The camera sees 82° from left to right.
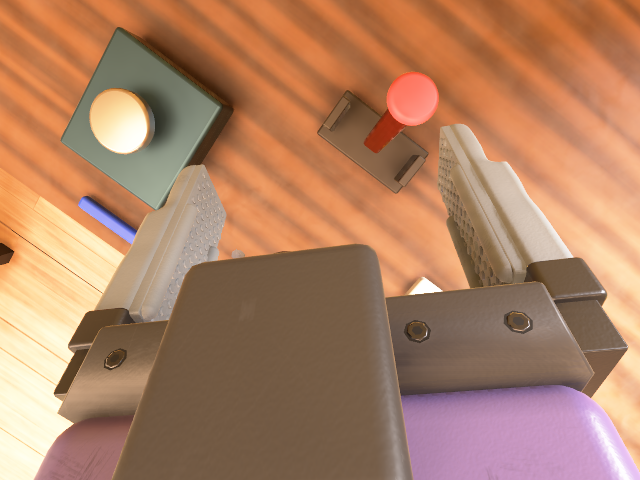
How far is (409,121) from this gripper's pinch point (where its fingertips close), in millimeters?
127

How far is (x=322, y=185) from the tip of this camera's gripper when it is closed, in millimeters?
301

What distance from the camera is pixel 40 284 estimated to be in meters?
1.503

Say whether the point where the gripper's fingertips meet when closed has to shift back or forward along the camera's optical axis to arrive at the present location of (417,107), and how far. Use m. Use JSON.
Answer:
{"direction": "forward", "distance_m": 0.097}

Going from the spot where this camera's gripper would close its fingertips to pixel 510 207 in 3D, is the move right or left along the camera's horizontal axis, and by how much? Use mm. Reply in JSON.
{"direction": "right", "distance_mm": 51}

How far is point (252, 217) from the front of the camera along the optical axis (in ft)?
1.549

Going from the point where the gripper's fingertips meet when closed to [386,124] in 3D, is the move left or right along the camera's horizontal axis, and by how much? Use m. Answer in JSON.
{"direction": "right", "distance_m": 0.053}

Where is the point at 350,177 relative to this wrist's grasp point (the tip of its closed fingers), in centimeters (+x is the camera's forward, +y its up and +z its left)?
(29.3, 4.9, -3.6)

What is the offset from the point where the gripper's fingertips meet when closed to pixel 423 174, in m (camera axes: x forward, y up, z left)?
(0.284, 0.051, -0.123)

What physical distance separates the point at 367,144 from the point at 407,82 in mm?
121

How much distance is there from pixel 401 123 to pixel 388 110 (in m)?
0.014

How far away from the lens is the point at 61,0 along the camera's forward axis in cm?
43.2

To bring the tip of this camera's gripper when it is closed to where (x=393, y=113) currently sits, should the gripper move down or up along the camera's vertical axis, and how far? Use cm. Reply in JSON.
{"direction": "up", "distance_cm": 6.0}

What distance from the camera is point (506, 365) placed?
0.199 feet

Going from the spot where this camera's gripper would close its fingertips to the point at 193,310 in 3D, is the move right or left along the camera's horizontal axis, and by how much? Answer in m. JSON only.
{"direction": "left", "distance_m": 0.019}

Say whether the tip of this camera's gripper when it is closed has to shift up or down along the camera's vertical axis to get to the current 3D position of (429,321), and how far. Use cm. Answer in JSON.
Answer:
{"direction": "down", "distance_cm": 4.3}

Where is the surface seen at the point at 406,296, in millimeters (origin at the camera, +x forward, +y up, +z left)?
(74, -11, -17)

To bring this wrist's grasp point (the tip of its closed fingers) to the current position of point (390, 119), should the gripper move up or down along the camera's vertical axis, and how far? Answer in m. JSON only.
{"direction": "up", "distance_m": 0.066}

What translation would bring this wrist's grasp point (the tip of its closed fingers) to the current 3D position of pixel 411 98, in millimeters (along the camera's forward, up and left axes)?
(96, 69, -61)
